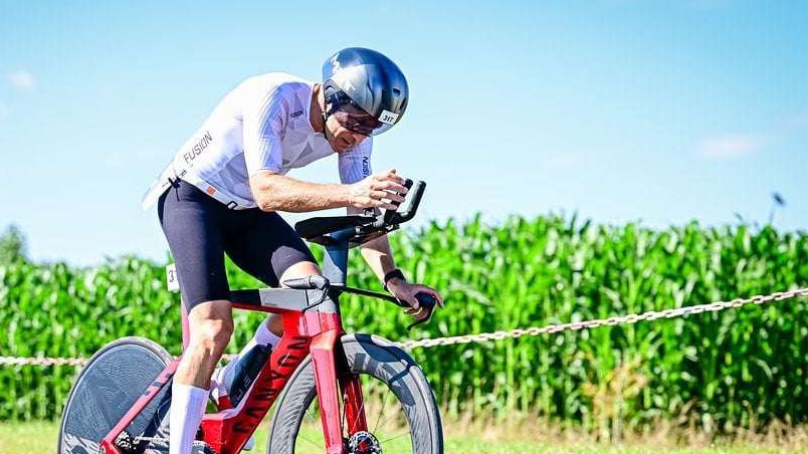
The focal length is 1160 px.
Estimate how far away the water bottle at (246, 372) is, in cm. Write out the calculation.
Edges: (268, 345), (226, 407)
Real size ≈ 35.9 cm
Size in the image = √((268 − 226)² + (407 − 345)²) = 75 px
Distance from the camera = focal length × real size / size in the image = 1160 × 35.9 / 75 = 555.3 cm
